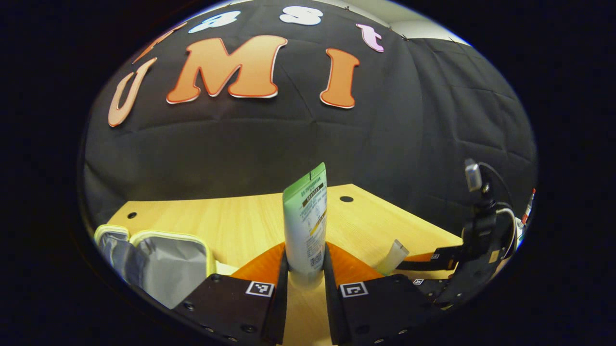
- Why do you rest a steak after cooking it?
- Resting lets the meat hold on to more of its juices when you cut it.
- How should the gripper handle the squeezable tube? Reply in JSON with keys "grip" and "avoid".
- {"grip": "light, even pressure on the sides", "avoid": "squeezing hard enough to push out the contents"}
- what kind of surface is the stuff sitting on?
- A light wooden tabletop
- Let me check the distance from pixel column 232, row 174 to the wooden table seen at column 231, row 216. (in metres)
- roughly 0.167 m
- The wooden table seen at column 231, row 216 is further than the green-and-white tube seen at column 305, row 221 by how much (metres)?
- roughly 0.313 m
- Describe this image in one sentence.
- A fisheye view shows a gripper with a green and white tube between its fingers over a wooden table, with a yellow-rimmed container on the left and colourful letters on a black curtain behind.
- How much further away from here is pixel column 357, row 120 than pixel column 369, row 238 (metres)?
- roughly 0.215 m
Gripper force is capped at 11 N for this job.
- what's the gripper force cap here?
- 11 N
